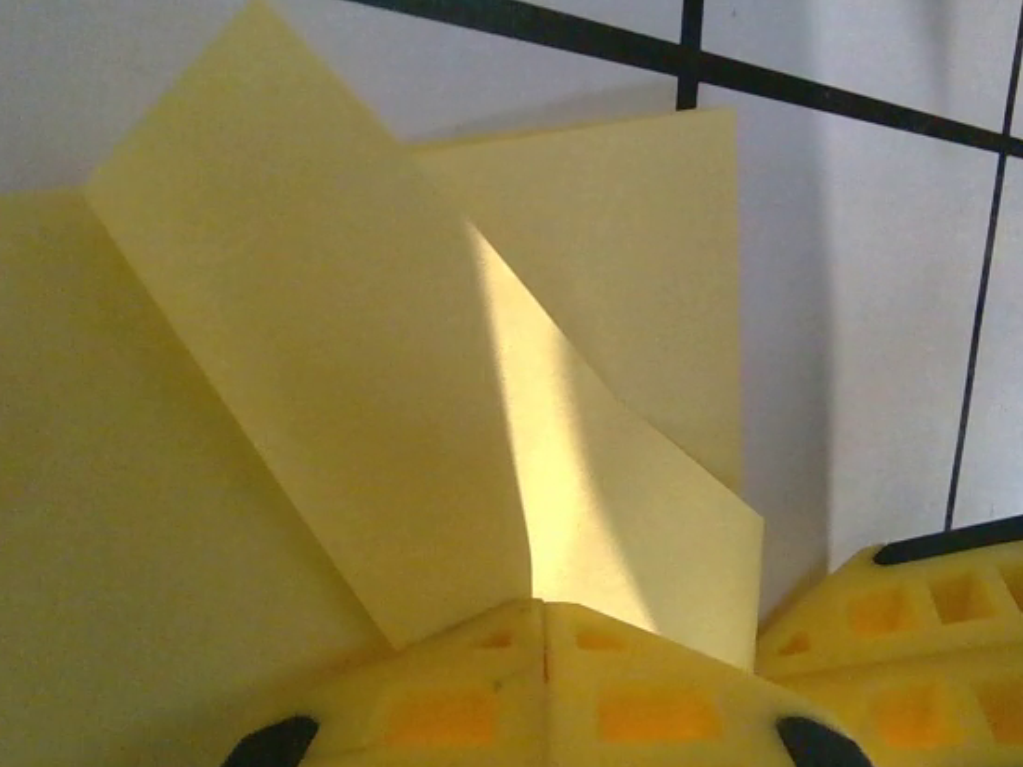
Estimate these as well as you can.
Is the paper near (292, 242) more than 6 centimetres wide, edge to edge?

no

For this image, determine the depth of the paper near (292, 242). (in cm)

6.6

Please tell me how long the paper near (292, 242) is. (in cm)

6.5

